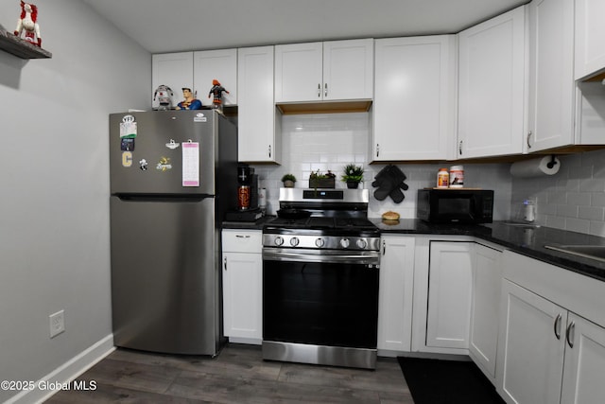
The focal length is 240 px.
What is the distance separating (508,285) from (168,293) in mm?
2125

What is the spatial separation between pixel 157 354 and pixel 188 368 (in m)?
0.33

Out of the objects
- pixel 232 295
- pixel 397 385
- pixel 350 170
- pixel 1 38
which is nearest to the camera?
pixel 1 38

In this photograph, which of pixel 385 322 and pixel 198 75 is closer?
pixel 385 322

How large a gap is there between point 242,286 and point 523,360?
1.66m

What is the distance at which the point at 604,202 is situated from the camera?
1.41 meters

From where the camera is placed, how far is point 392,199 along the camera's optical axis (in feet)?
7.40

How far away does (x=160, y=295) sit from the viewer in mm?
1771

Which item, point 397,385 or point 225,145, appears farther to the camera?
point 225,145

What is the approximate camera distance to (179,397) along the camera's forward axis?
1.44m

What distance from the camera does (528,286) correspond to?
1162 mm

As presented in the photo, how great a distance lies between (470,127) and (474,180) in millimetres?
579

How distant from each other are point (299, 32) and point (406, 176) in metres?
1.51

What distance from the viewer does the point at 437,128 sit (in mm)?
1948

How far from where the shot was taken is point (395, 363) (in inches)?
68.8

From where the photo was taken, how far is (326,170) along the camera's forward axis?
92.2 inches

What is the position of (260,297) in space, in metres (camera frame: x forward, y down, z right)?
(1.82, 0.71, -0.31)

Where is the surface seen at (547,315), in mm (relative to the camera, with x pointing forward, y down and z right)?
(1047, 487, 1054)

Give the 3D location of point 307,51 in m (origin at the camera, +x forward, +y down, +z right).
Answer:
(2.01, -1.24, 0.04)

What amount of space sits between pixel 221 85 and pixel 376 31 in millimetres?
1346

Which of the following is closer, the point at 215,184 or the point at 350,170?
the point at 215,184

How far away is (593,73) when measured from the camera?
118 centimetres

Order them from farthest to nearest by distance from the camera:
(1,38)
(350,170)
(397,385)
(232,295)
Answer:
(350,170) → (232,295) → (397,385) → (1,38)
